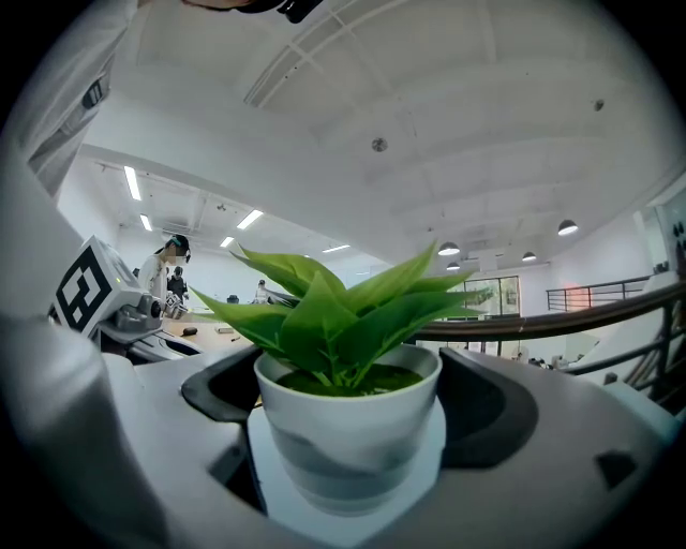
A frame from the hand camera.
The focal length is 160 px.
Query: Is the spot at pixel 374,146 located more distant from the camera compared to the spot at pixel 363,182? Write 1 for yes and 0 for no.
Result: 0
Query: For this photo, is the spot at pixel 239,342 or the spot at pixel 479,171 closer to the camera?
Result: The spot at pixel 239,342.
Query: What distance is the spot at pixel 214,295 from the camera at in feet?
Result: 15.5 feet.
Query: The spot at pixel 315,198 is how far from the camera in feet?
Result: 7.5 feet.
Query: distance from camera to the spot at pixel 455,166 in feet?
Result: 8.3 feet.
Query: How far is the spot at pixel 239,342 away from the spot at pixel 479,171 in feet?
Result: 15.1 feet.
Query: distance between the spot at pixel 455,166 and the spot at pixel 315,198 in feet?
Result: 9.1 feet.
